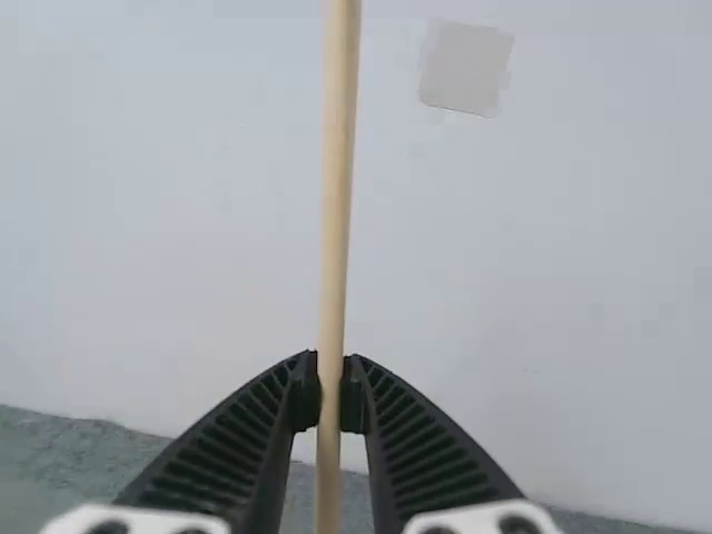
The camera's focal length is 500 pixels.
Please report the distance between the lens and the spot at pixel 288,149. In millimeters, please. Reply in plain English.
Measured from the camera, the spot at pixel 288,149 is 401 millimeters away.
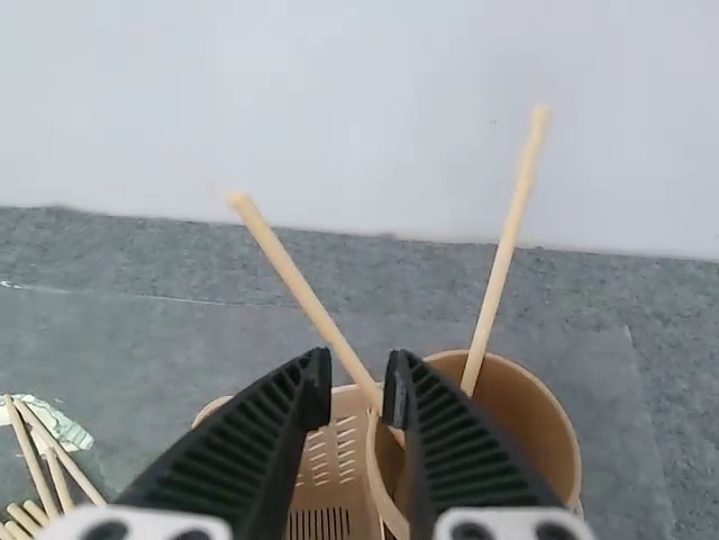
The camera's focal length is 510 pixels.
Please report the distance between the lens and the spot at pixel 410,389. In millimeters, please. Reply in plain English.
Measured from the camera, the spot at pixel 410,389 is 111 millimeters away.
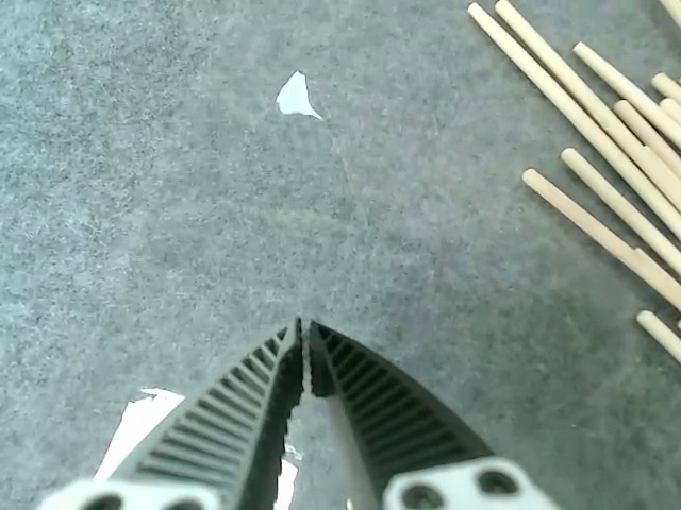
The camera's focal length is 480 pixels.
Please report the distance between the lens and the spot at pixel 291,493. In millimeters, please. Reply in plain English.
Measured from the camera, the spot at pixel 291,493 is 174 millimeters away.
